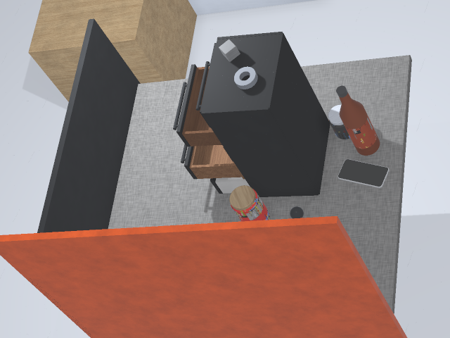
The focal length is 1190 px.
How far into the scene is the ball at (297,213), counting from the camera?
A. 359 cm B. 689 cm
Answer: A. 359 cm
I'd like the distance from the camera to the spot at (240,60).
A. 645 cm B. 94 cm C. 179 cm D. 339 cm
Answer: D. 339 cm
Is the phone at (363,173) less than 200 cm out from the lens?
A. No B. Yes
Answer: A. No
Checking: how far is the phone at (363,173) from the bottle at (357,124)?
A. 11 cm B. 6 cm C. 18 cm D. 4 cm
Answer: C. 18 cm
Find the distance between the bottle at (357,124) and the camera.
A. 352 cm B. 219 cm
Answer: A. 352 cm
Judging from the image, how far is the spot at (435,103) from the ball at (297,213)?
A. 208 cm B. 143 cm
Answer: B. 143 cm
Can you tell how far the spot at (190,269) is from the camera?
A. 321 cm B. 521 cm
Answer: A. 321 cm
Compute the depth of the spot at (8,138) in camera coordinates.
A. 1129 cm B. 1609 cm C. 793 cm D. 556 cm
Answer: D. 556 cm
